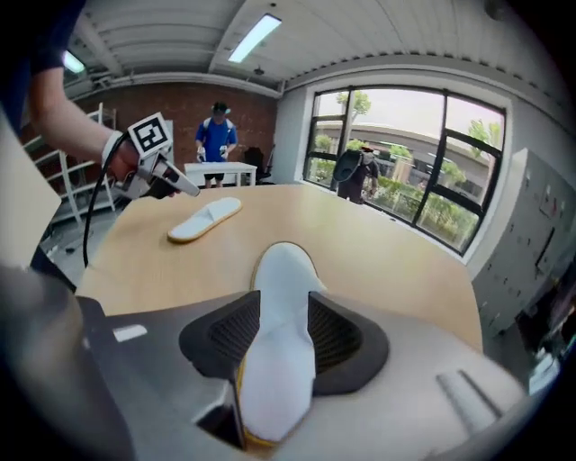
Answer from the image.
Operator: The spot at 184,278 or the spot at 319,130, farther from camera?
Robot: the spot at 319,130
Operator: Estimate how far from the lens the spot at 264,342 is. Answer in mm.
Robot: ~116 millimeters
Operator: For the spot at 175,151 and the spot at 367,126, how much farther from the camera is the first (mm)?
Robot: ~341 millimeters
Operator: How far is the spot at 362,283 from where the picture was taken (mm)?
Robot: ~222 millimeters
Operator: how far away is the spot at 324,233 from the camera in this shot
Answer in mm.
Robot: ~364 millimeters
